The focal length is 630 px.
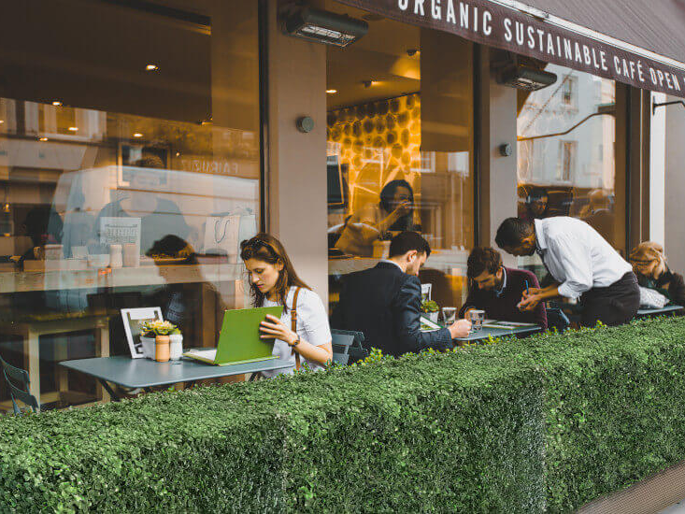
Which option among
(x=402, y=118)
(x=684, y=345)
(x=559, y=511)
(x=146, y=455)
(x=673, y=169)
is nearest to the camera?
(x=146, y=455)

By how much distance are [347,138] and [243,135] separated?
1472 mm

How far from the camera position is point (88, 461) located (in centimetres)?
150

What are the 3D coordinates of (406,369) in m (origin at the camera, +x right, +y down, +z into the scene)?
(0.25, 0.45, 2.48)

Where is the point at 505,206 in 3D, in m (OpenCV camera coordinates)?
(1.80, -0.56, 6.92)

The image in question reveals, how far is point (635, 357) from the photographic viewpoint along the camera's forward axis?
303 centimetres

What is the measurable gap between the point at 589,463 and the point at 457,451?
3.05ft

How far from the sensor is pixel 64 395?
4719 mm

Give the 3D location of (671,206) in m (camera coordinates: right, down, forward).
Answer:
(4.86, -0.75, 9.26)

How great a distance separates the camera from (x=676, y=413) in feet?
11.0

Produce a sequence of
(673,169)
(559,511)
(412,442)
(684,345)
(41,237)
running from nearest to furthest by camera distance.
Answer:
(412,442) < (559,511) < (684,345) < (41,237) < (673,169)

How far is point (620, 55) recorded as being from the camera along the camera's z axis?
437 cm

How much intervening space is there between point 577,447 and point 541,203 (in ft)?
17.4

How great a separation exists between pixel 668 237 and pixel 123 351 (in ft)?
27.0

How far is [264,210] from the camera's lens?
16.9 ft

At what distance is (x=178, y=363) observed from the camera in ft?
11.8

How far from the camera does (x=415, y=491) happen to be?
2154mm

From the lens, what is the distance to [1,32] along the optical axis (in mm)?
4779

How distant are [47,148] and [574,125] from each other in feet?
20.6

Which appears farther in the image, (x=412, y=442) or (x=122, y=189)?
(x=122, y=189)

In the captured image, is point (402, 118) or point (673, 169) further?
point (673, 169)

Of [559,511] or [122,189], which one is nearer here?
[559,511]

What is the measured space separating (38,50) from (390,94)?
354cm
